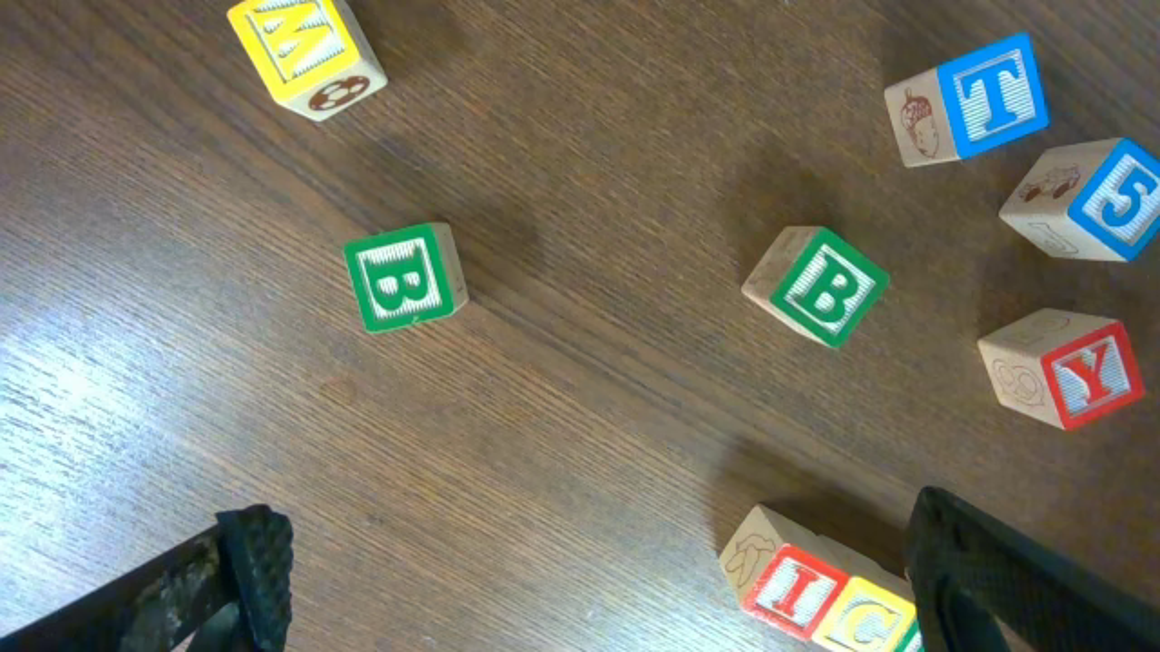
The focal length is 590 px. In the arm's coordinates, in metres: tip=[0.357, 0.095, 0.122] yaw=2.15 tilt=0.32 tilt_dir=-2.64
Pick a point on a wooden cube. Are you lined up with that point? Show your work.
Wooden cube: at (1057, 355)
Spot straight below the gripper: (568, 368)
Error right in the image ≈ 0.167 m
Error up in the image ≈ 0.011 m
Image right, in the arm's axes = (cos(yaw), sin(yaw)) = (cos(2.15), sin(2.15)) = (-0.547, 0.837)
Image up, in the arm's axes = (-sin(yaw), cos(yaw)) = (-0.837, -0.547)
Move = error right × image right + error up × image up = 0.167 × (-0.547, 0.837) + 0.011 × (-0.837, -0.547) = (-0.101, 0.134) m
Goal = tip + move = (0.357, 0.095) + (-0.101, 0.134) = (0.256, 0.229) m
Length of the move = √((-0.101)² + 0.134²) = 0.168 m
Lined up (within 0.02 m)? 0.168 ≥ 0.02, so no
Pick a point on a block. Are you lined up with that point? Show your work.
Block: at (1081, 209)
Spot straight below the gripper: (568, 368)
Error right in the image ≈ 0.167 m
Error up in the image ≈ 0.060 m
Image right, in the arm's axes = (cos(yaw), sin(yaw)) = (cos(2.15), sin(2.15)) = (-0.547, 0.837)
Image up, in the arm's axes = (-sin(yaw), cos(yaw)) = (-0.837, -0.547)
Move = error right × image right + error up × image up = 0.167 × (-0.547, 0.837) + 0.060 × (-0.837, -0.547) = (-0.142, 0.107) m
Goal = tip + move = (0.357, 0.095) + (-0.142, 0.107) = (0.215, 0.202) m
Length of the move = √((-0.142)² + 0.107²) = 0.178 m
Lined up (within 0.02 m)? 0.178 ≥ 0.02, so no
